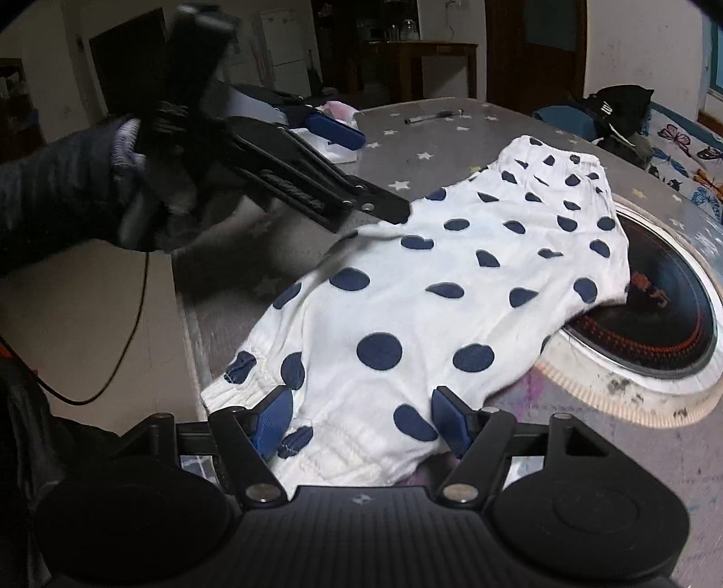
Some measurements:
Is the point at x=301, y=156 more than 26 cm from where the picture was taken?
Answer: nope
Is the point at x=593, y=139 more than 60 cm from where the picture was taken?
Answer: yep
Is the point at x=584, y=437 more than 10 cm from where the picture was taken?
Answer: nope
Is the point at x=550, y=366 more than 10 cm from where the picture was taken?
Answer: yep
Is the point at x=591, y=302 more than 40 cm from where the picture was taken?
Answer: nope
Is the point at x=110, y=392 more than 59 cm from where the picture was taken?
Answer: yep
